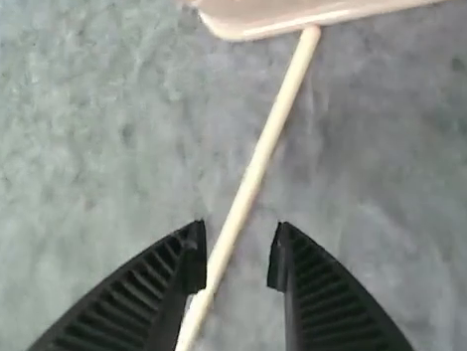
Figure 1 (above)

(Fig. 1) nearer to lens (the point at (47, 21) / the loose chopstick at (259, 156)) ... loose chopstick at (259, 156)
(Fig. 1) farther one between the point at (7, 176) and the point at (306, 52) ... point at (7, 176)
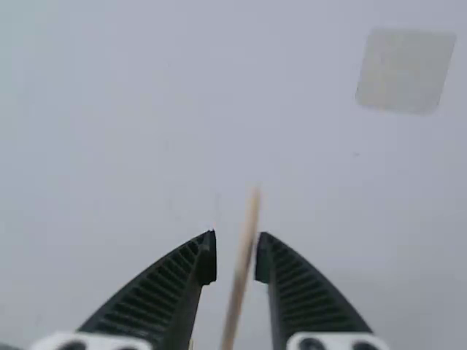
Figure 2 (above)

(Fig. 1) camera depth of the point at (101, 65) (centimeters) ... 20
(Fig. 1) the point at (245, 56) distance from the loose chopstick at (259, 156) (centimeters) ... 4
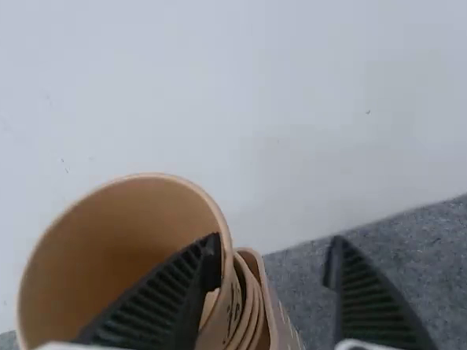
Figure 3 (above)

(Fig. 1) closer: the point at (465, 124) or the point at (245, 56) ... point at (465, 124)
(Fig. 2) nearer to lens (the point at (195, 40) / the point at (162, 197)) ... point at (195, 40)
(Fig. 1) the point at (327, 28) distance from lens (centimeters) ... 15
